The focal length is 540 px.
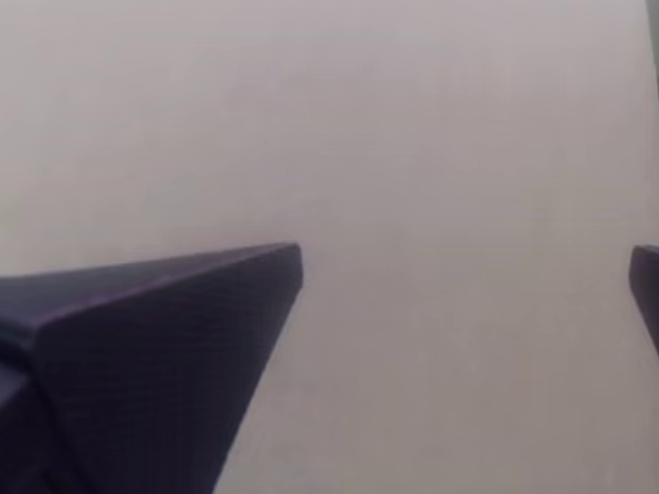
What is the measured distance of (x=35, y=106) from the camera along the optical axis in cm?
23.8

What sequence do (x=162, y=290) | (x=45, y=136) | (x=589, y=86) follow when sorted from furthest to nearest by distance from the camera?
(x=589, y=86)
(x=45, y=136)
(x=162, y=290)

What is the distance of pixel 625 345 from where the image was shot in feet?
0.891

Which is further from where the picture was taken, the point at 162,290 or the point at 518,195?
the point at 518,195

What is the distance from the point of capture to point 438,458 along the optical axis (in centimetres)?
25.2

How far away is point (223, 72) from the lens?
25.3 cm

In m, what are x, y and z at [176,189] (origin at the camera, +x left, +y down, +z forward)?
(0.073, -0.024, 0.247)

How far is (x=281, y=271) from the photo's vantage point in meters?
0.104

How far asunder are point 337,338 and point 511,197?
11.7cm

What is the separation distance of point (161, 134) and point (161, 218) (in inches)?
1.56

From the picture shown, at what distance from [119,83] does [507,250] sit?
0.704 ft

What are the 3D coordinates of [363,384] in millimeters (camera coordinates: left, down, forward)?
(-14, 66, 251)

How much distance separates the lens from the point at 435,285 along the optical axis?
0.260 m

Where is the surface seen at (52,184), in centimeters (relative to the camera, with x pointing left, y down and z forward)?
(13.8, -2.1, 23.8)

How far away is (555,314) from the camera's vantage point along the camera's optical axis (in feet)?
0.878

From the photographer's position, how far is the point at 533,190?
0.271m

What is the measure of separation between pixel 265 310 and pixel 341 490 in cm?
18.1

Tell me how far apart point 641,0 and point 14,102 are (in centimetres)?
40.1

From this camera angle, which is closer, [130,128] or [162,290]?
[162,290]

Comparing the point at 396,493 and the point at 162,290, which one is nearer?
the point at 162,290

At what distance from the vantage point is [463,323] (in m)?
0.260

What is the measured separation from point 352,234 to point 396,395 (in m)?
0.080

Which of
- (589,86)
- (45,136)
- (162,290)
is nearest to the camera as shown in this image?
(162,290)
